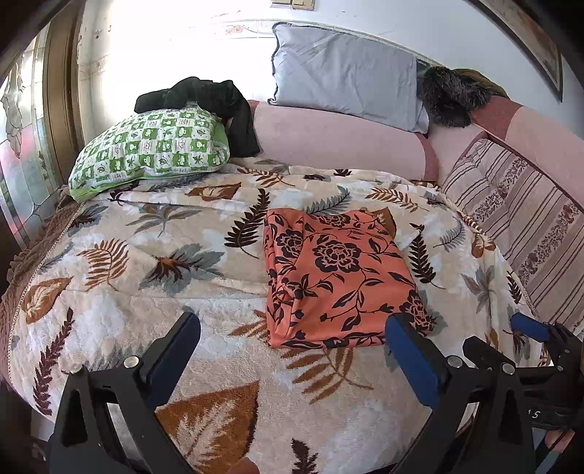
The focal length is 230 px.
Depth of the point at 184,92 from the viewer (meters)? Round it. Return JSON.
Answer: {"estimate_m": 0.51}
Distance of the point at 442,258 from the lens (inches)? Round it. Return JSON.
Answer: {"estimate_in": 17}
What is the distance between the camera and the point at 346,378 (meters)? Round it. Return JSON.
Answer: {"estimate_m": 0.24}
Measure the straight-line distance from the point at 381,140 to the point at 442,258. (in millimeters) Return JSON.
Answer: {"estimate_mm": 461}
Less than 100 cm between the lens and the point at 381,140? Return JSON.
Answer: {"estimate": true}
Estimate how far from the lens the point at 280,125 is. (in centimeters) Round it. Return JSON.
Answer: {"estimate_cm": 62}
